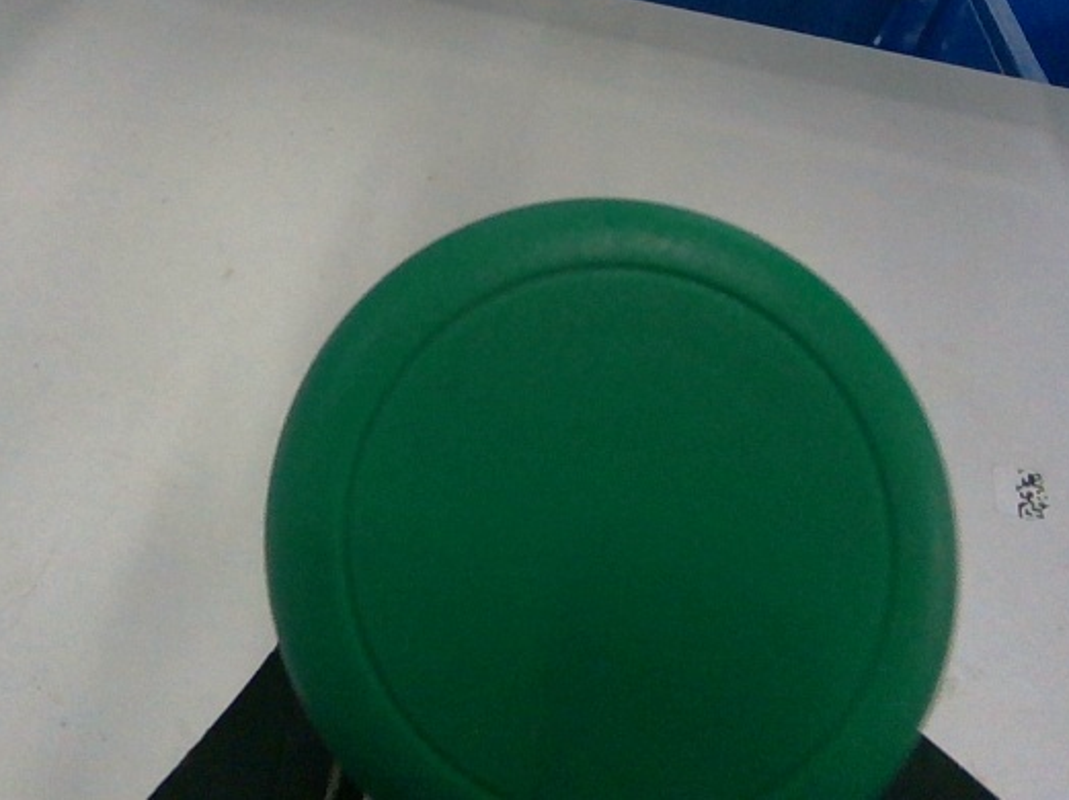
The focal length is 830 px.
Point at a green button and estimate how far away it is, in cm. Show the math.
Position in the image: (612, 524)
Endpoints: (267, 499), (951, 499)
Size in the image = 951 - 267 = 684 px
Physical size: about 5.8 cm
Depth = focal length * physical size / size in the image = 830 * 5.8 / 684 = 7.0 cm
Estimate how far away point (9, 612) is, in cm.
23.0
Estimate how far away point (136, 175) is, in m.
0.327
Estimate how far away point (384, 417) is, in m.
0.068
